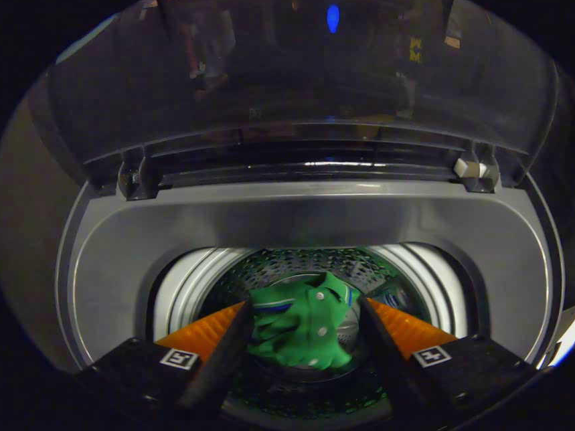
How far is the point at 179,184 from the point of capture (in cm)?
12.1

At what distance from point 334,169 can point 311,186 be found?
2.0cm

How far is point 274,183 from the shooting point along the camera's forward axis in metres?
0.113

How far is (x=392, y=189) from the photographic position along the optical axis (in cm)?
10.6

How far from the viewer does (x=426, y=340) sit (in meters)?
0.075

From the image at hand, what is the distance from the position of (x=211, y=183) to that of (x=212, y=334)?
0.097m

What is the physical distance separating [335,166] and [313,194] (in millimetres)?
27

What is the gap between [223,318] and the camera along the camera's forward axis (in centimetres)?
12.1

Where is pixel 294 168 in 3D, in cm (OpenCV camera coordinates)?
(0.4, -2.9, 11.8)

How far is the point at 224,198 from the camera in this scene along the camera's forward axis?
11.0cm

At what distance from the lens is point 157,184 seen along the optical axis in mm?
122

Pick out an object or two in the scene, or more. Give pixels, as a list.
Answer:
- lid (302, 71)
- green shirt (302, 329)
- drum (302, 268)
- washer (302, 218)

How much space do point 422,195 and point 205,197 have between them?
117 mm

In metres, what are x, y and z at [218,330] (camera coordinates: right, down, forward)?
(-0.041, 0.075, 0.104)

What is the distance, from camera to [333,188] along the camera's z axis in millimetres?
108
